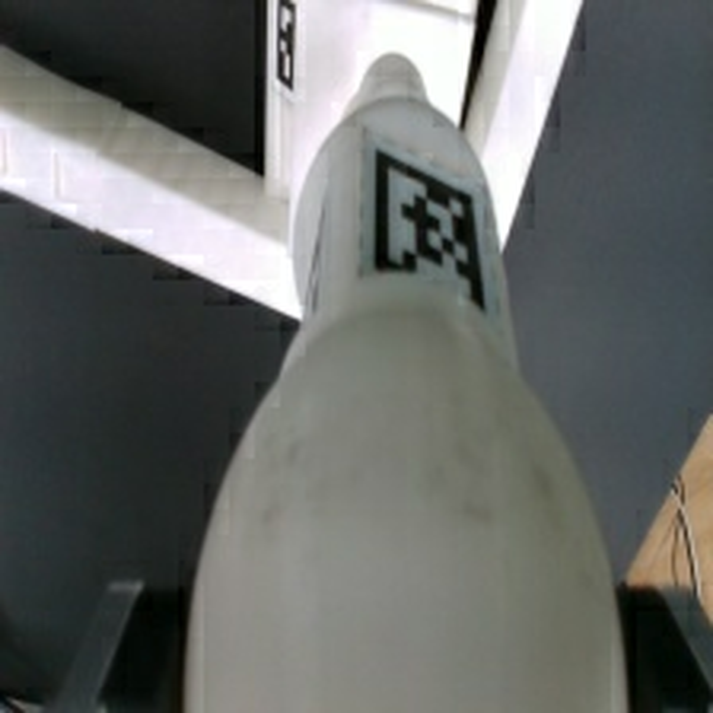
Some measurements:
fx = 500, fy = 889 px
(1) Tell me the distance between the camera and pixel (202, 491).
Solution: 313mm.
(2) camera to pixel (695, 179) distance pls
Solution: 249mm.
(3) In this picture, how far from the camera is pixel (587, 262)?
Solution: 264mm.
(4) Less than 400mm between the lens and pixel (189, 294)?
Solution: Yes.
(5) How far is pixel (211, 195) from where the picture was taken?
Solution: 220mm.
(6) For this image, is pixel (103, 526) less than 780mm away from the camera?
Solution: Yes.
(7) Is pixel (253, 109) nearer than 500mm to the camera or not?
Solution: Yes.
